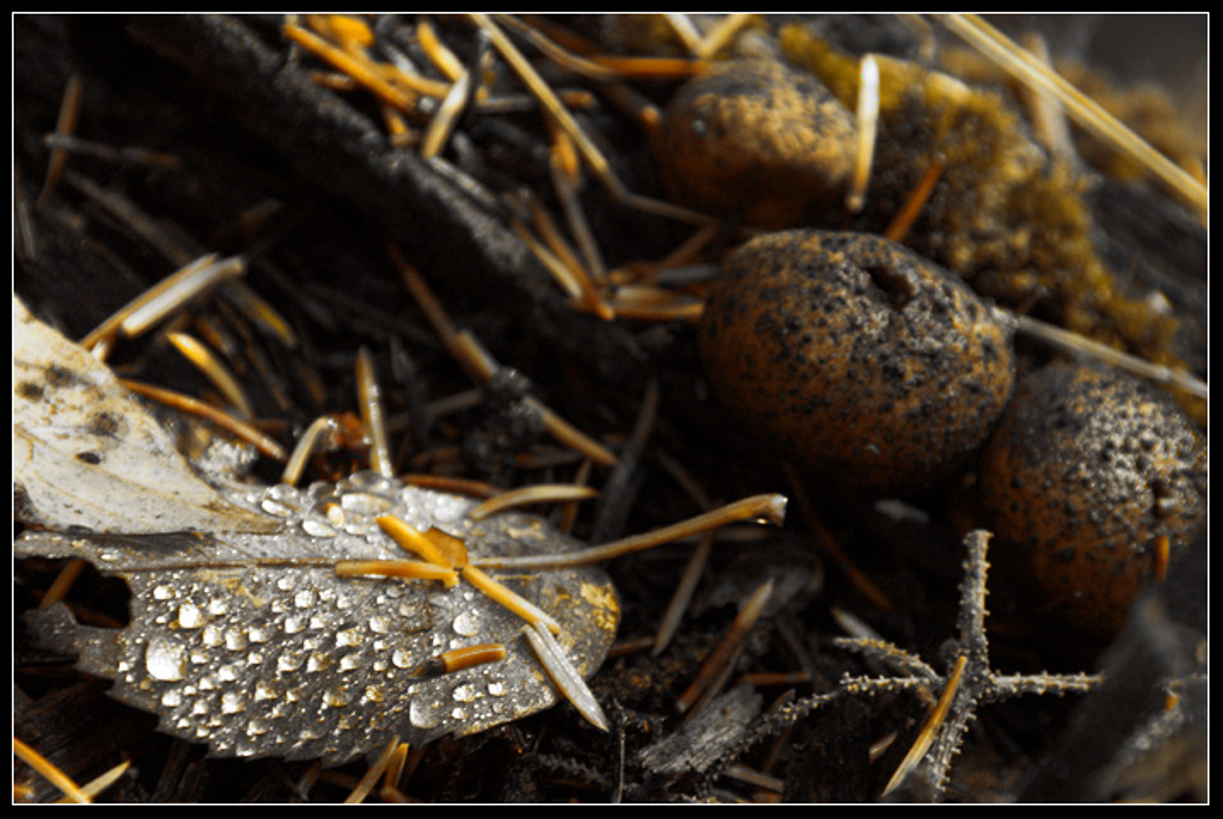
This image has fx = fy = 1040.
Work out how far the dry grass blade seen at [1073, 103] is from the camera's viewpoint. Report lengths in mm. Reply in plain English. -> The dry grass blade seen at [1073, 103] has a depth from the camera of 109 millimeters.
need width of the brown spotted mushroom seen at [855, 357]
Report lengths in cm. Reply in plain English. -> The brown spotted mushroom seen at [855, 357] measures 2.4 centimeters across.
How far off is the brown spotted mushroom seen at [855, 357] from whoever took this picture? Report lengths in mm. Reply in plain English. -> The brown spotted mushroom seen at [855, 357] has a depth from the camera of 79 millimeters.
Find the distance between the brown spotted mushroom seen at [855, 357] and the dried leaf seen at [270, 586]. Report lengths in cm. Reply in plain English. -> Measured in 3D, the distance from the brown spotted mushroom seen at [855, 357] to the dried leaf seen at [270, 586] is 4.5 centimeters.
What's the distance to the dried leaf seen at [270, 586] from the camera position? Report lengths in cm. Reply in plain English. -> Along the camera's viewing axis, the dried leaf seen at [270, 586] is 7.0 centimeters out.
